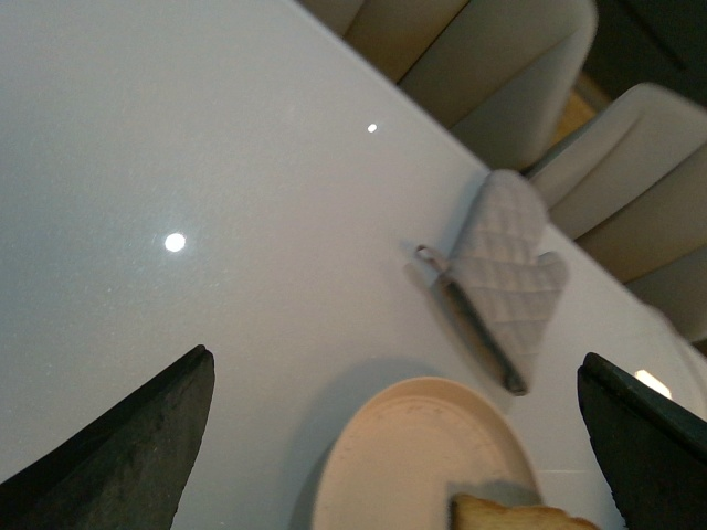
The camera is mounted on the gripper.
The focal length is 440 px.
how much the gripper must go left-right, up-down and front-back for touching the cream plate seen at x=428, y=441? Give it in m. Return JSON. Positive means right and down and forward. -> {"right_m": 0.054, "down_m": 0.235, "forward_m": 0.168}
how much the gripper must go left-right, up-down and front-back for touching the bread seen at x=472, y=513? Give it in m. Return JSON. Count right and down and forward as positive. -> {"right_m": 0.083, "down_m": 0.261, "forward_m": 0.121}
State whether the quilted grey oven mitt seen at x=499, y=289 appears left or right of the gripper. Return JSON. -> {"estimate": "right"}
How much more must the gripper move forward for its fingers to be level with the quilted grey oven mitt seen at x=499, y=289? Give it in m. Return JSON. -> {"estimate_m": 0.311}
